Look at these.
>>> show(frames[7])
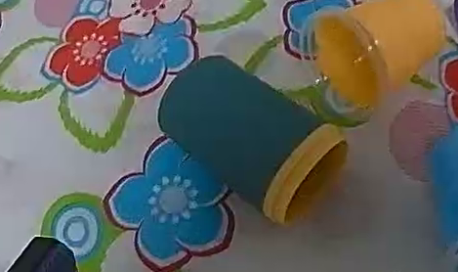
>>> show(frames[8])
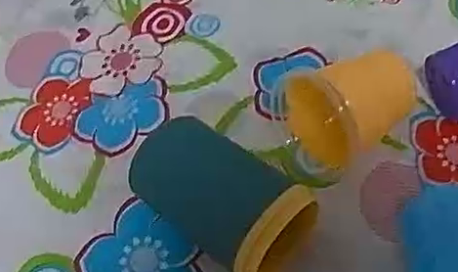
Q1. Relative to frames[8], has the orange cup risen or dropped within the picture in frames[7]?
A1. risen

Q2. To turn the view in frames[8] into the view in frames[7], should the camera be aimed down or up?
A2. down

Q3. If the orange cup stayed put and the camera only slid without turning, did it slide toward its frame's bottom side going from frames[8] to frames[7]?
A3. yes

